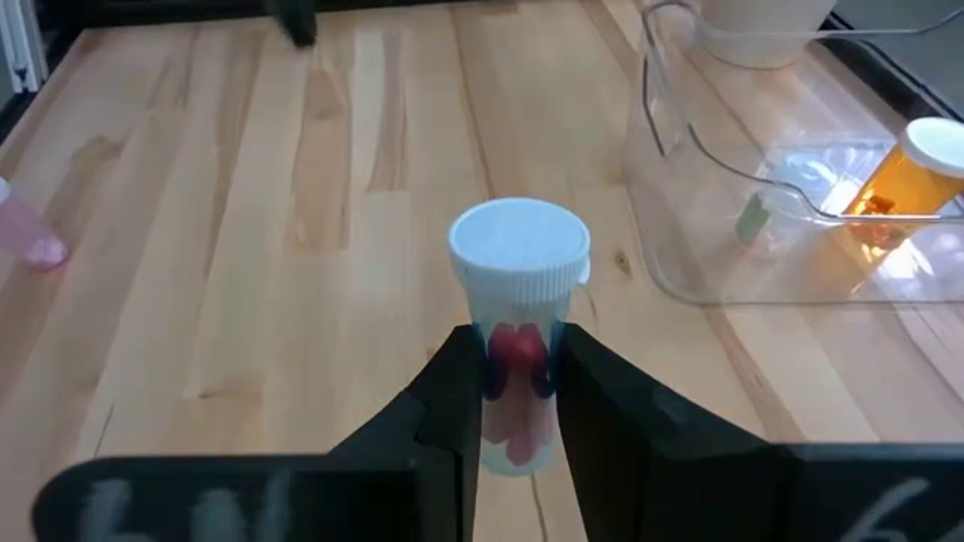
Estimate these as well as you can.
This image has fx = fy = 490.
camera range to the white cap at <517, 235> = 0.089 m.
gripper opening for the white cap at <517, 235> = 0.024 m.
